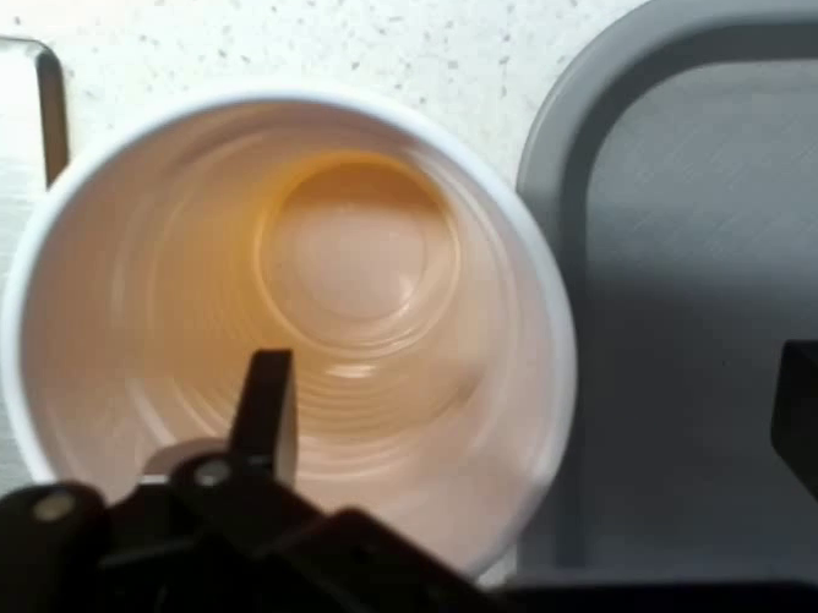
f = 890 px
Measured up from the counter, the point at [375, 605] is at 17.8 cm.
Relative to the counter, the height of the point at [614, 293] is 0.0 cm.
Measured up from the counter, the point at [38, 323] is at 11.4 cm.
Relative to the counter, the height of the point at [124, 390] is 9.2 cm.
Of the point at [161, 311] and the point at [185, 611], the point at [161, 311] is lower.
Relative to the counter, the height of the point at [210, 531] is 15.9 cm.
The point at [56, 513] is 16.0 cm above the counter.
